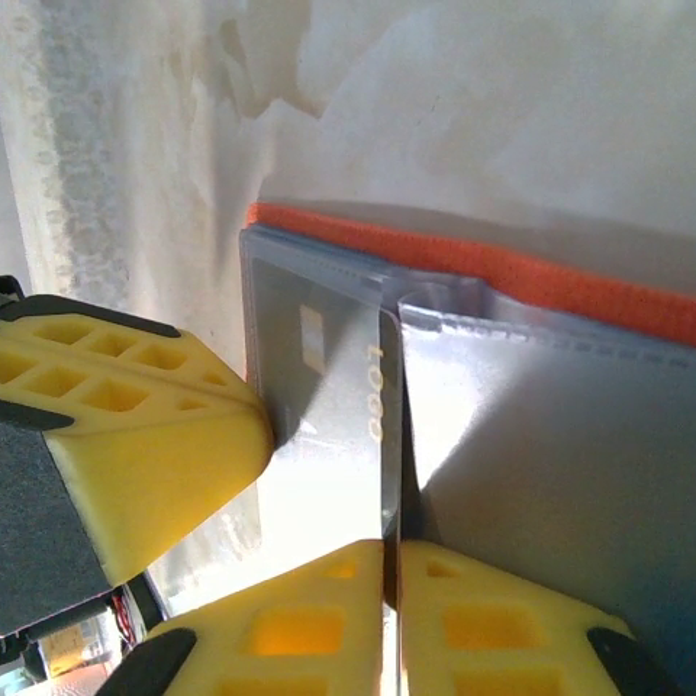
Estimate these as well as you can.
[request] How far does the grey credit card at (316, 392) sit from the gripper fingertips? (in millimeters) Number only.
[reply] 35
